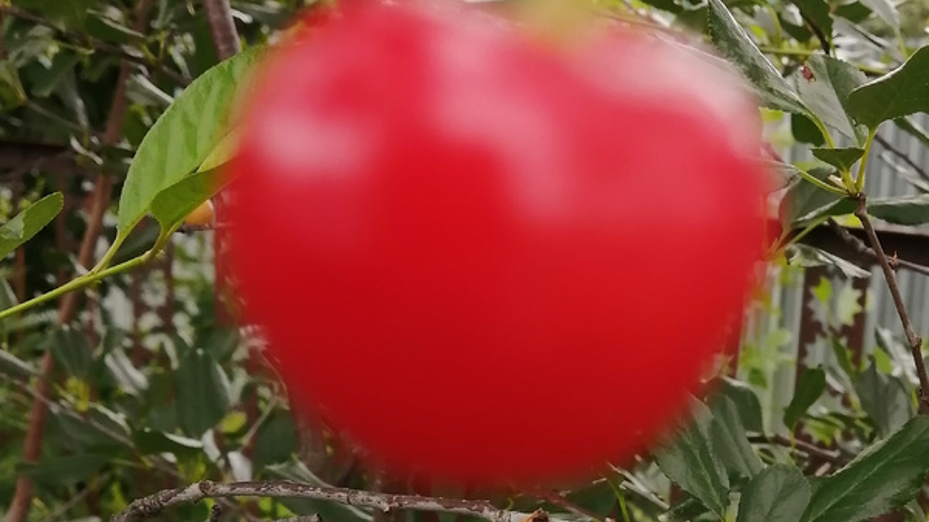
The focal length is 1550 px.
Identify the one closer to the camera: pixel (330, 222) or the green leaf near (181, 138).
pixel (330, 222)
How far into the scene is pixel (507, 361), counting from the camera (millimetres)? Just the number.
162
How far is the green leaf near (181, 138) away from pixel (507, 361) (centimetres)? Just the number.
12.2
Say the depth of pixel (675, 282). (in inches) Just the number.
6.4
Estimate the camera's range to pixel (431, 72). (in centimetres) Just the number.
16.8
